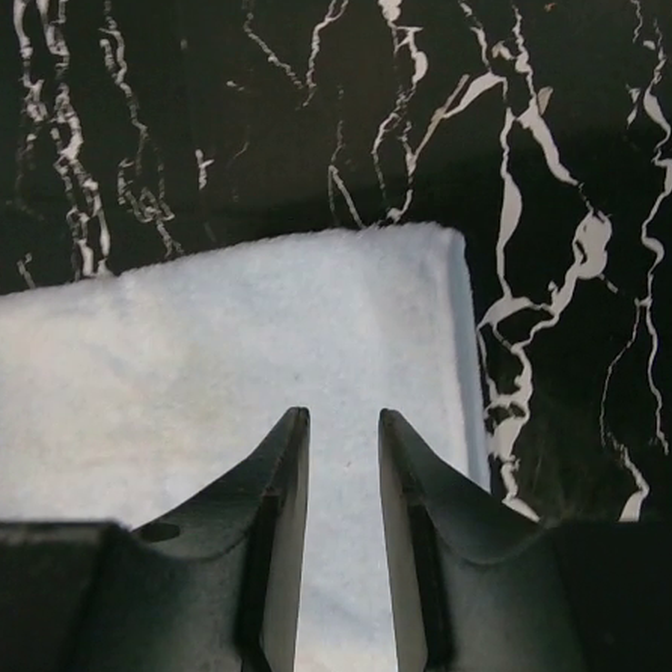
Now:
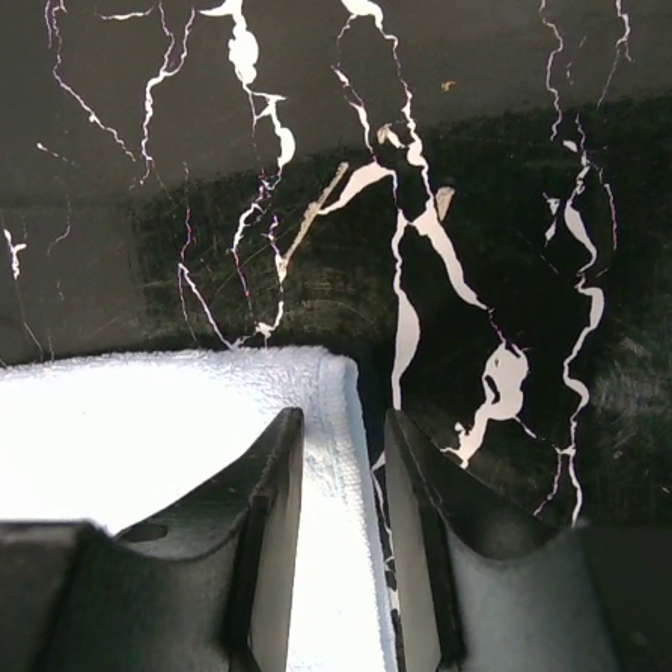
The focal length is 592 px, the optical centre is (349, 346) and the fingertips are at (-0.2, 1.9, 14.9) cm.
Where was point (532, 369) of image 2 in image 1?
[615, 232]
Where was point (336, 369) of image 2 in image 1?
[444, 242]
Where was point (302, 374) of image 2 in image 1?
[415, 248]
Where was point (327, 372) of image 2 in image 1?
[436, 245]
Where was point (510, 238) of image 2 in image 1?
[597, 124]
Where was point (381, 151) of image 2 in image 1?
[495, 63]
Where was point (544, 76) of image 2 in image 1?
out of view
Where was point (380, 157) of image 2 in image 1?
[494, 68]
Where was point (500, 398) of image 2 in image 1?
[587, 259]
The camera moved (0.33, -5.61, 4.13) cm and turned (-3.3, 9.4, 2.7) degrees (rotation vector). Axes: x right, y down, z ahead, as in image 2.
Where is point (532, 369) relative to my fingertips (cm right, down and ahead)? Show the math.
In image 1: (615, 232)
Lens distortion: small
Without the rotation = (615, 232) rotated by (3.3, -9.4, -2.7) degrees = (502, 194)
Parallax in y = 194 - 369 = -175 px
Pixels from centre = 194 - 346 = -152 px
Depth = (focal length · move down - pixels from centre · move ahead) / parallax = (592 · (-5.61) - (-152) · 4.13) / (-175) = (-3321.12 - (-627.76)) / (-175) = -2693.36 / (-175) = 15.4 cm
Right of the camera = (x - centre x) · depth / focal length = (532 - 349) · 15.4 / 592 = 4.8 cm
Down from the camera = (y - centre y) · depth / focal length = (369 - 346) · 15.4 / 592 = 0.6 cm
From the fingertips = (right, down, depth) - fingertips = (4.8, 0.6, 15.4) - (-0.2, 1.9, 14.9) = (5.0, -1.3, 0.5) cm
Would the fingertips close on that exact spot? maybe
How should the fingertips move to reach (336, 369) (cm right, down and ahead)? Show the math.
In image 1: (444, 242)
Lens distortion: small
Without the rotation = (444, 242) rotated by (3.3, -9.4, -2.7) degrees = (341, 206)
Parallax in y = 206 - 369 = -163 px
Pixels from centre = 206 - 346 = -140 px
Depth = (focal length · move down - pixels from centre · move ahead) / parallax = (592 · (-5.61) - (-140) · 4.13) / (-163) = (-3321.12 - (-578.2)) / (-163) = -2742.92 / (-163) = 16.8 cm
Right of the camera = (x - centre x) · depth / focal length = (336 - 349) · 16.8 / 592 = -0.4 cm
Down from the camera = (y - centre y) · depth / focal length = (369 - 346) · 16.8 / 592 = 0.7 cm
From the fingertips = (right, down, depth) - fingertips = (-0.4, 0.7, 16.8) - (-0.2, 1.9, 14.9) = (-0.2, -1.2, 1.9) cm
Would the fingertips close on that exact spot? no
